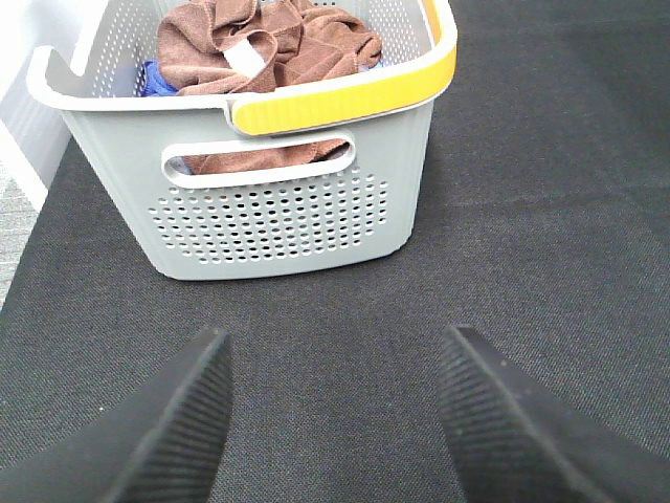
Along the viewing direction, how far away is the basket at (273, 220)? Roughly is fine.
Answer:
0.38 metres
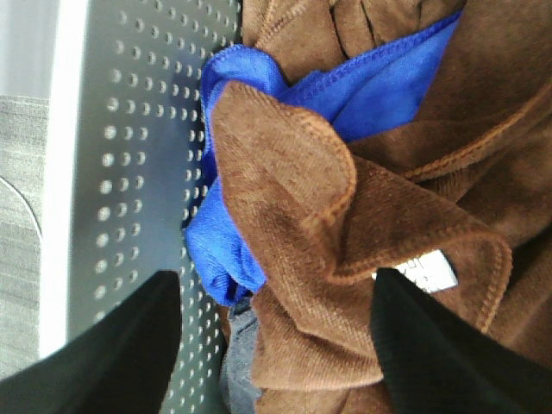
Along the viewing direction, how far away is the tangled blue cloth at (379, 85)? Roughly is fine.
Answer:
0.20 metres
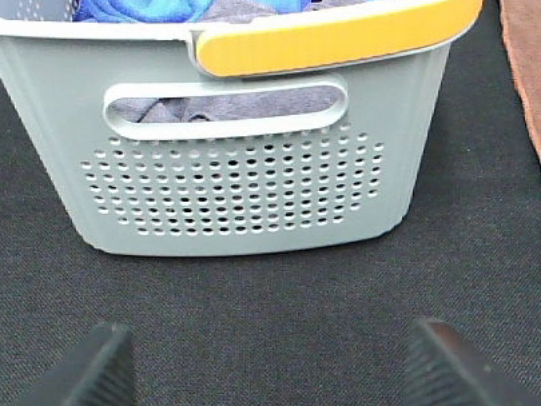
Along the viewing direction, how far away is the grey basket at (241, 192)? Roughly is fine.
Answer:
0.39 metres
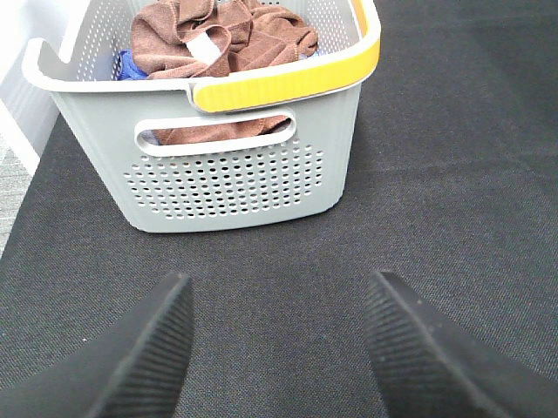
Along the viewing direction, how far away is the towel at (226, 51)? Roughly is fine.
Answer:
0.45 metres
